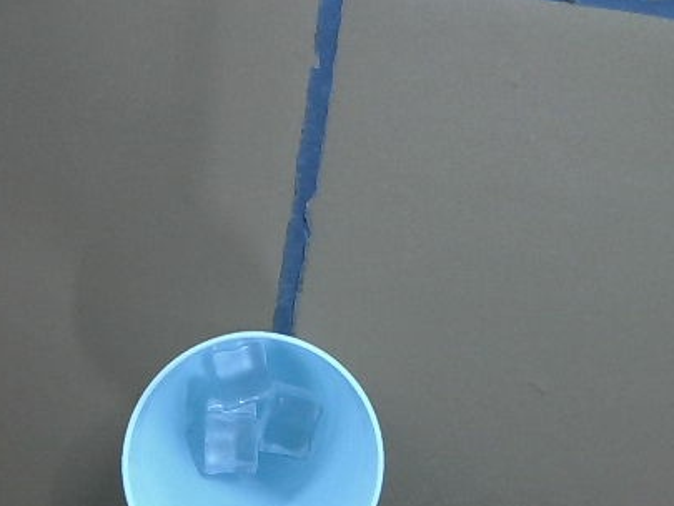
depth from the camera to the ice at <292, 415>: 30.3 cm.
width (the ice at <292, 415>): 2.2 cm.
